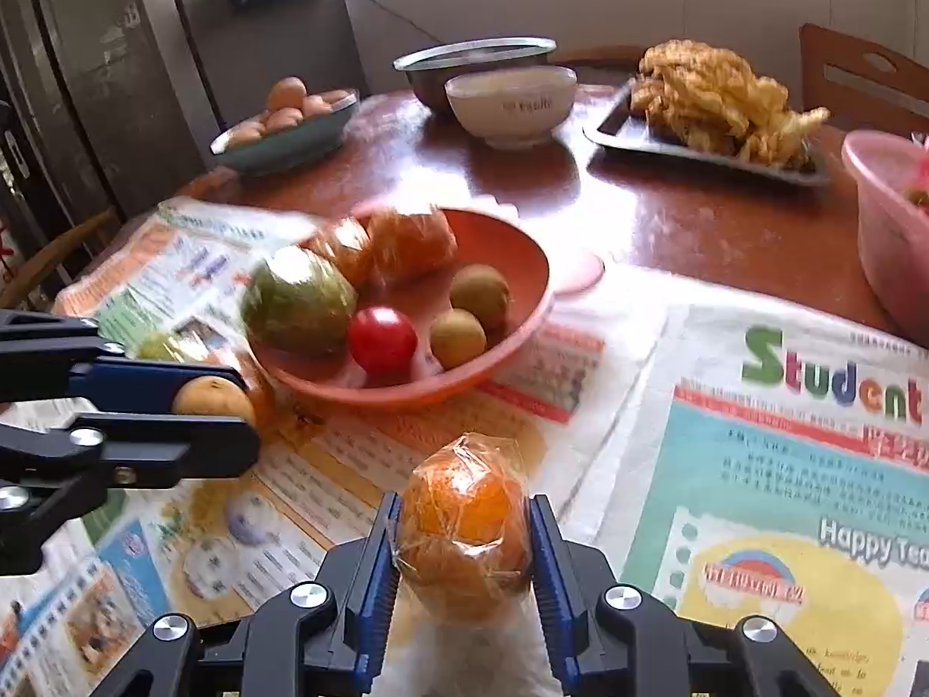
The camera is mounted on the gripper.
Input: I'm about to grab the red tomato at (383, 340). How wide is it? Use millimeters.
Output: 28 millimeters
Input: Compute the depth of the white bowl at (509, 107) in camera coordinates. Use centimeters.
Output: 31.0 centimeters
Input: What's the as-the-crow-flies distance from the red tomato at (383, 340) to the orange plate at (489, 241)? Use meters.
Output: 0.085 meters
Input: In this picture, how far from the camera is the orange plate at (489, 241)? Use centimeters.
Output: 22.6 centimeters
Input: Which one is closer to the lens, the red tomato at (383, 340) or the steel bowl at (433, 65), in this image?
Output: The red tomato
